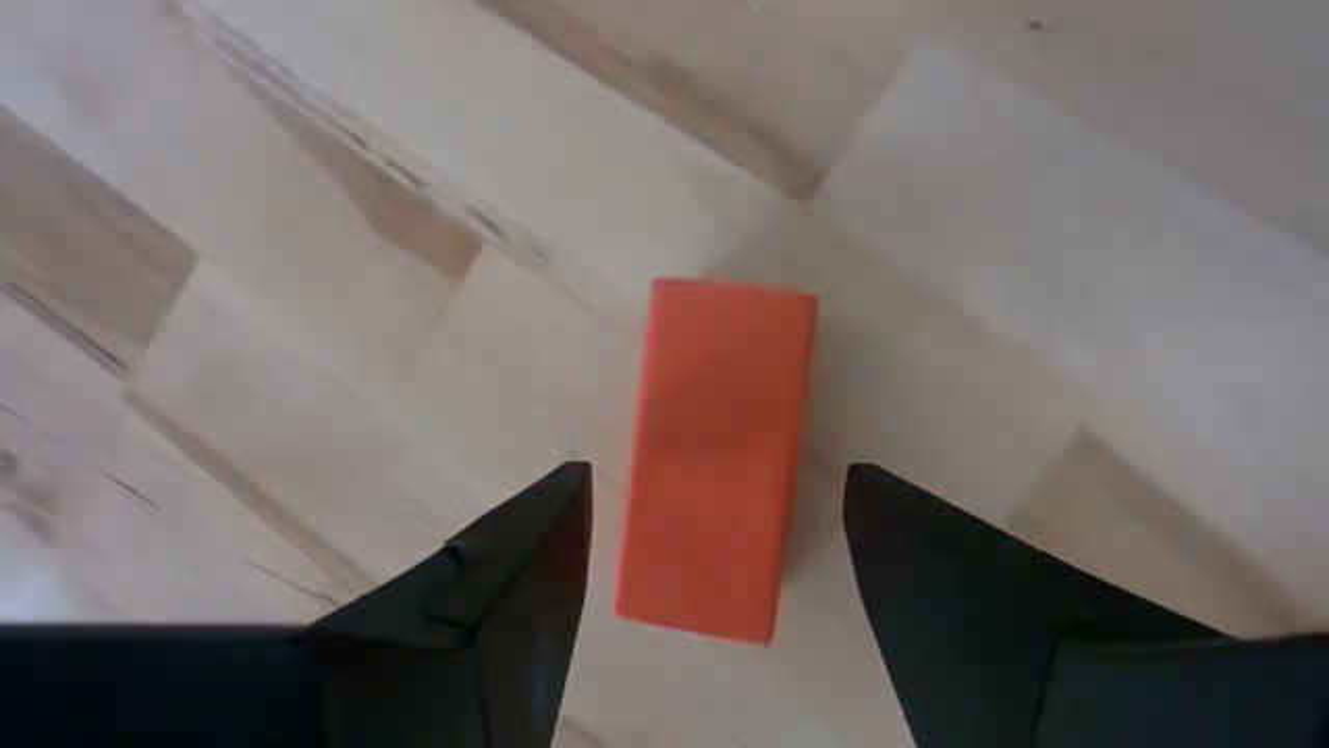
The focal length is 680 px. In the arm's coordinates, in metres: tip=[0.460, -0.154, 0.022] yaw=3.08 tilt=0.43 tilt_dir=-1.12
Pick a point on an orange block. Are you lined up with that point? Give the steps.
Orange block: at (721, 385)
Going straight down, the gripper lands at: (731, 496)
Gap right in the picture ~ -0.001 m
Gap up in the picture ~ 0.018 m
Picture right, in the arm's axes = (cos(yaw), sin(yaw)) = (cos(3.08), sin(3.08)) = (-0.998, 0.062)
Picture up, in the arm's axes = (-sin(yaw), cos(yaw)) = (-0.062, -0.998)
Move = gap right * picture right + gap up * picture up = -0.001 * (-0.998, 0.062) + 0.018 * (-0.062, -0.998) = (0.000, -0.018) m
Goal = tip + move = (0.460, -0.154) + (0.000, -0.018) = (0.460, -0.172) m
Distance to move = sqrt(0.000**2 + (-0.018)**2) = 0.018 m
Lined up (within 0.02 m)? 0.018 < 0.02, so yes
